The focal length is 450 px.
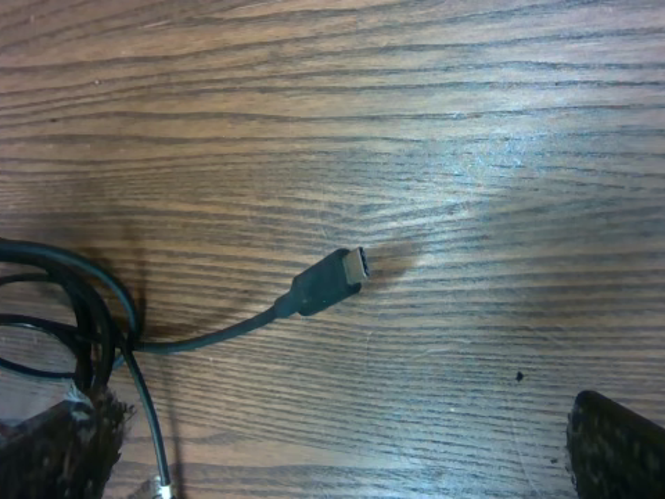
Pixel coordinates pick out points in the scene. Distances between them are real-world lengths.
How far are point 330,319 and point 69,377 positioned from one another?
134 mm

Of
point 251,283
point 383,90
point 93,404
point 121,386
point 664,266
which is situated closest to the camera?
point 93,404

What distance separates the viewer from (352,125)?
154 millimetres

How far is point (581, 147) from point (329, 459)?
0.451 feet

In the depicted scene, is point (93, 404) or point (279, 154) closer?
point (93, 404)

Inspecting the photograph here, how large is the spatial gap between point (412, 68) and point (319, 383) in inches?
4.51

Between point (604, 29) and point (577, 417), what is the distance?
0.107 metres

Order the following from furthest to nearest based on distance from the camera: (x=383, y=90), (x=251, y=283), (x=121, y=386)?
(x=121, y=386) > (x=251, y=283) > (x=383, y=90)

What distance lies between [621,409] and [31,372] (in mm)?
244

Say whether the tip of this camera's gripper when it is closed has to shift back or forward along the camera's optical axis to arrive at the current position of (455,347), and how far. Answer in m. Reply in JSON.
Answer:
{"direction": "forward", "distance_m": 0.052}

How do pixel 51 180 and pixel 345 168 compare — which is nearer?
pixel 345 168

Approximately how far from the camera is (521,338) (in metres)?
0.139

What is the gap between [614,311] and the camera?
12.9 cm

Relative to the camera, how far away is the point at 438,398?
0.151 metres

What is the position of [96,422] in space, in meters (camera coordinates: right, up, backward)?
(-0.044, -0.032, -0.085)

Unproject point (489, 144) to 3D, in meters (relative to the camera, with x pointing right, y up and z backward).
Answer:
(0.049, 0.033, -0.138)

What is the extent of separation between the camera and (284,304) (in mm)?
165

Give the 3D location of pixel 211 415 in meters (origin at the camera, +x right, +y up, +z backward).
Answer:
(-0.049, -0.068, -0.186)

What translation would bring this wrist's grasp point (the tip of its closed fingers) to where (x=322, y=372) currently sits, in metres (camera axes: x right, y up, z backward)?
(-0.008, -0.011, -0.071)

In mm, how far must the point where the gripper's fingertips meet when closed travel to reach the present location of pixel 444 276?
66

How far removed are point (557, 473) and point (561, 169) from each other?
9.5 centimetres

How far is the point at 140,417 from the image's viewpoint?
7.88 inches

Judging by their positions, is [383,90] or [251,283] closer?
[383,90]

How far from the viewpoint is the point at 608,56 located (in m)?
0.124

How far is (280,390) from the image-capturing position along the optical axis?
17.3 cm

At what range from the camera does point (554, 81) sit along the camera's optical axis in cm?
13.0

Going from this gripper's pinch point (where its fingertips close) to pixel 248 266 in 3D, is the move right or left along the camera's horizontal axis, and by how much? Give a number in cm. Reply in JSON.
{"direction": "left", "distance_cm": 3.6}
